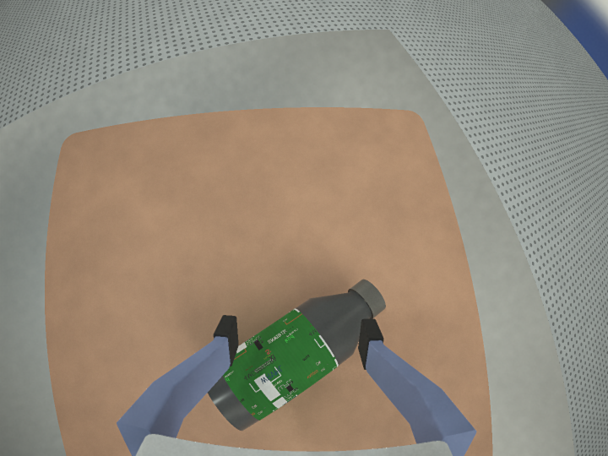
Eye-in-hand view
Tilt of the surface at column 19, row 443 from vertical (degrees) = 90
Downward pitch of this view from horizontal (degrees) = 70
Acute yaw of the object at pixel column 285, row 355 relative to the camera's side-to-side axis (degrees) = 35
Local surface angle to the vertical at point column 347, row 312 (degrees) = 61
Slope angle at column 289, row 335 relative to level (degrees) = 34
